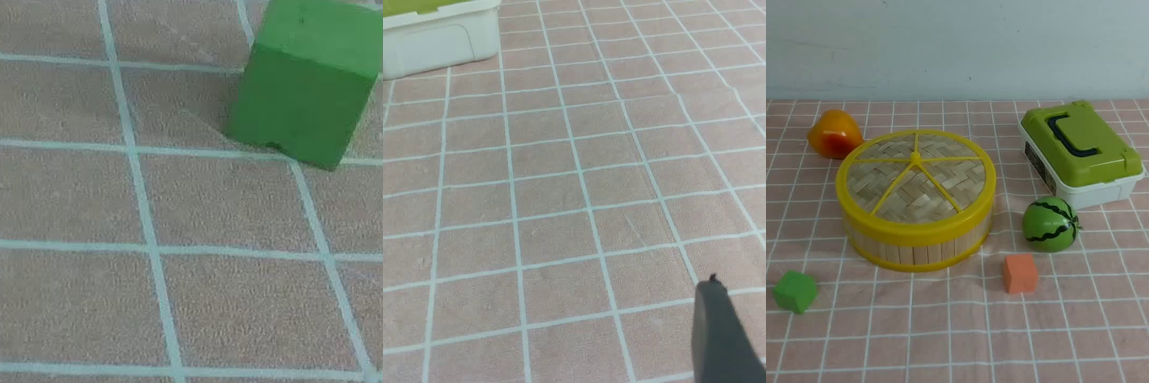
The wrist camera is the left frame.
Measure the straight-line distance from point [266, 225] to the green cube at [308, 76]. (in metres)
0.042 metres.

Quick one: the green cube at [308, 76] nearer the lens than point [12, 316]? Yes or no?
No.

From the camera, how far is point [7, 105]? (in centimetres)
31.5 centimetres.

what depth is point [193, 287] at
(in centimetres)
28.0 centimetres.

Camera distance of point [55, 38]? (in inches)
13.5 inches.

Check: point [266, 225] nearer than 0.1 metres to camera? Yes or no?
No.

